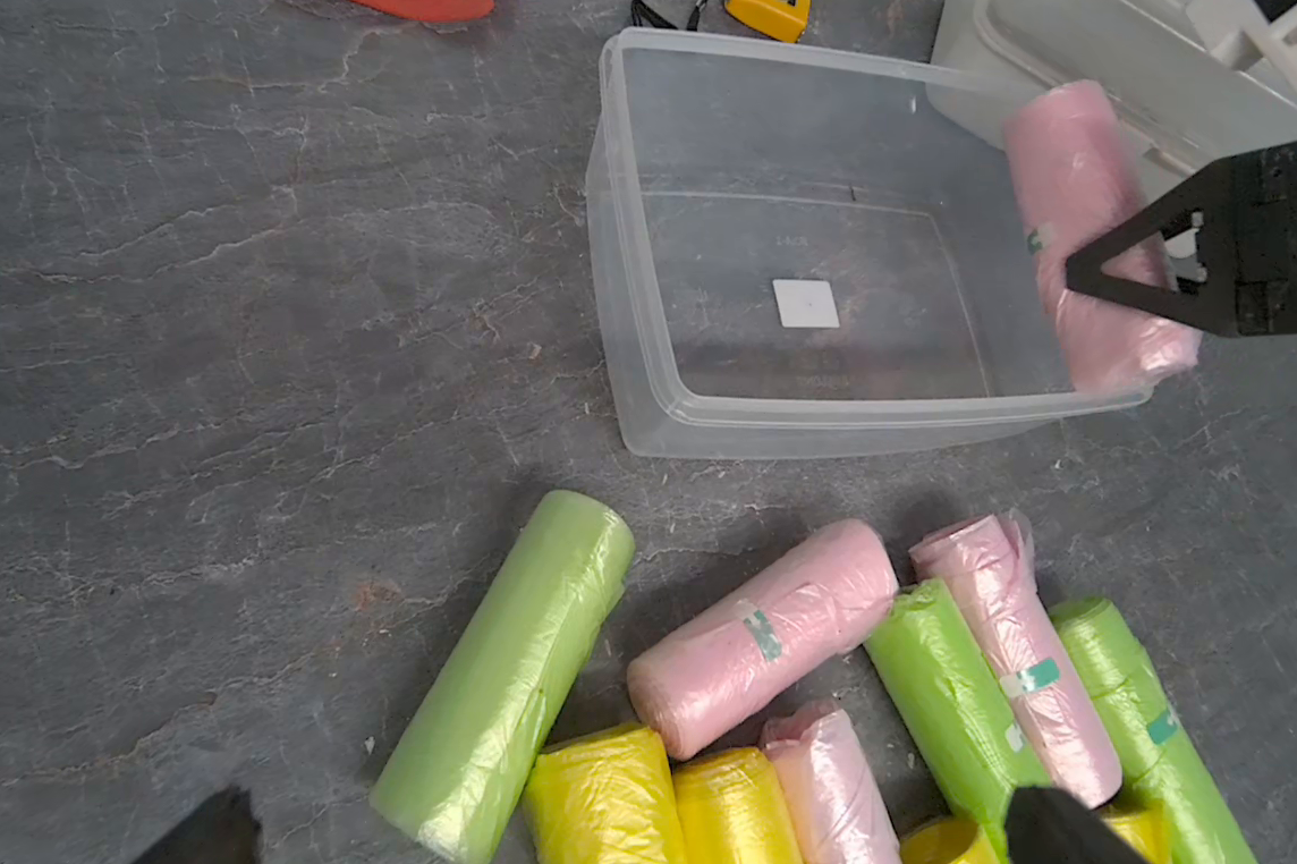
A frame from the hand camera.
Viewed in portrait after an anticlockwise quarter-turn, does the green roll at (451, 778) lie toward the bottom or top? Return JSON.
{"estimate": "bottom"}

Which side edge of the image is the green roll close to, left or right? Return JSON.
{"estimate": "left"}

